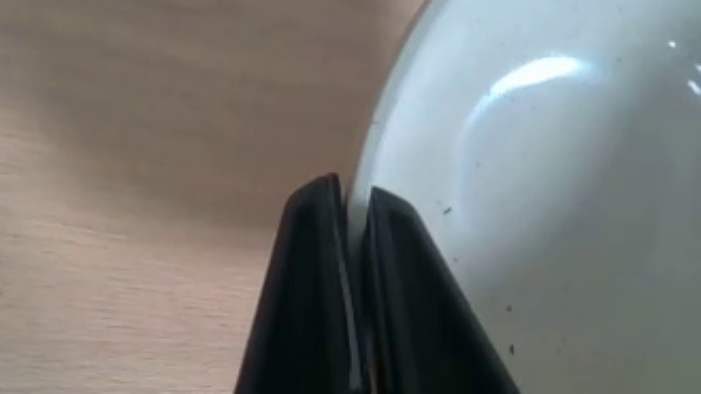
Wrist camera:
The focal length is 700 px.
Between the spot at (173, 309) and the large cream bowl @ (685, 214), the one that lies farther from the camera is the large cream bowl @ (685, 214).
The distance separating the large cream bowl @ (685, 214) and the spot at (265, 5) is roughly 12.8 centimeters.
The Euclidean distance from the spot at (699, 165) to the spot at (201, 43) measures 13.7 centimeters.
